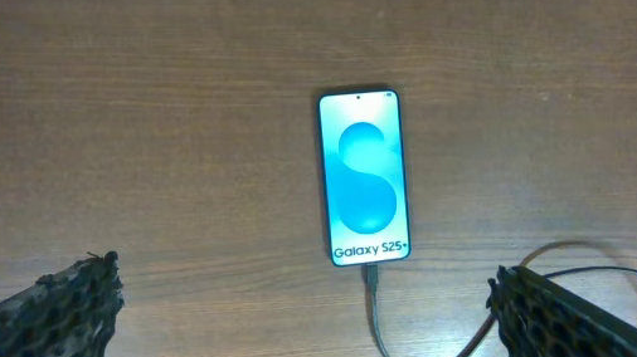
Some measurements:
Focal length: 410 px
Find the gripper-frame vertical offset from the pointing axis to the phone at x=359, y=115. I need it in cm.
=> down 7.1 centimetres
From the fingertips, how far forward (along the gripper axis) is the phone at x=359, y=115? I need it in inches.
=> around 10.8 inches
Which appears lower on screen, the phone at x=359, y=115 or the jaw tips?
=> the jaw tips
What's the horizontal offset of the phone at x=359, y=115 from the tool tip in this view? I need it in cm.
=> right 4.1 centimetres
